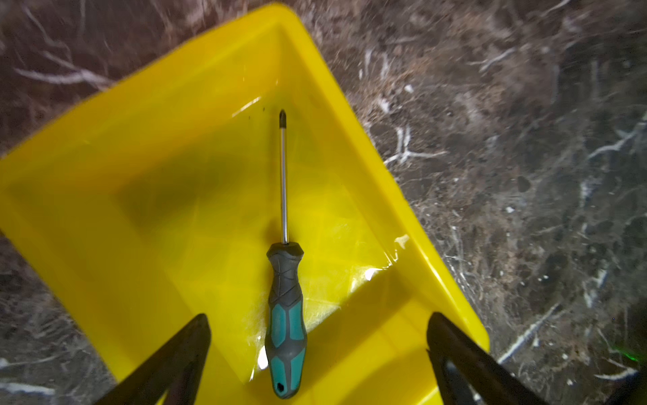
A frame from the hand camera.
bin (x, y) = [105, 147]
single screwdriver position in the image = [285, 315]
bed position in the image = Not in this picture
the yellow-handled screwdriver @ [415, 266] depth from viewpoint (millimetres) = Not visible
